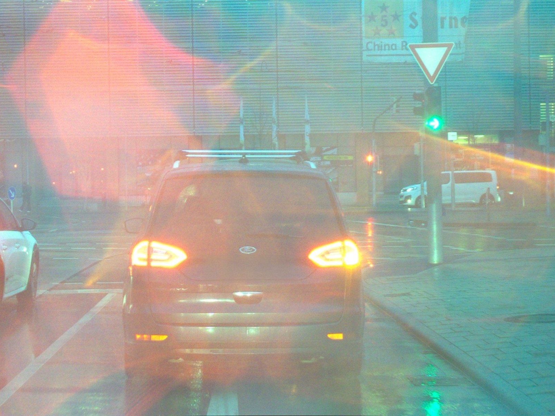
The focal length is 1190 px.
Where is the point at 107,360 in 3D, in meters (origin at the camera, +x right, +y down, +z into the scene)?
(-1.18, 1.05, 8.22)

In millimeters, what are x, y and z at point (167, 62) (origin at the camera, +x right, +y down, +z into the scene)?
(-7012, -9229, 75692)

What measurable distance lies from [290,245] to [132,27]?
2722 inches

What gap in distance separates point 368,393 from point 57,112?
6955cm

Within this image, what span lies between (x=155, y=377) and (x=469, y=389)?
2543 millimetres

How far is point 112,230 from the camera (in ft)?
26.7

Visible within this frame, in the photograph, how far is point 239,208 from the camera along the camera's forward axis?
823 cm

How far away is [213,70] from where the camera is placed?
75.7 m

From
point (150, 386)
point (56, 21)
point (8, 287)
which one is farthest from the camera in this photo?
point (56, 21)

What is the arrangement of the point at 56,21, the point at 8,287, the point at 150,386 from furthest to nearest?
the point at 56,21
the point at 8,287
the point at 150,386

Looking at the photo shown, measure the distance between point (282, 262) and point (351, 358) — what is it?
0.82 meters

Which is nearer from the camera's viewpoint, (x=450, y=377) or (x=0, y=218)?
(x=450, y=377)

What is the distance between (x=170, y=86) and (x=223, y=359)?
6848 centimetres

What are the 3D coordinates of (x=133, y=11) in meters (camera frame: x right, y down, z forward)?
(-9.23, -12.45, 75.85)

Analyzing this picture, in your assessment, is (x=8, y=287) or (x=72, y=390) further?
(x=8, y=287)

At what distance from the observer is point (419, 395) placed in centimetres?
819

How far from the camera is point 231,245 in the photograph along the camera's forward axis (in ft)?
27.0

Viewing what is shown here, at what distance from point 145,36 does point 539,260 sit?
188 feet

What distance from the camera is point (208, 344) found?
27.2 feet

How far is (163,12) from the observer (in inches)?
2982

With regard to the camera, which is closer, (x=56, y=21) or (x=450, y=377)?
(x=450, y=377)

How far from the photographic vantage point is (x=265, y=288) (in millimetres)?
8218

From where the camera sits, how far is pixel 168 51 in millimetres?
75708
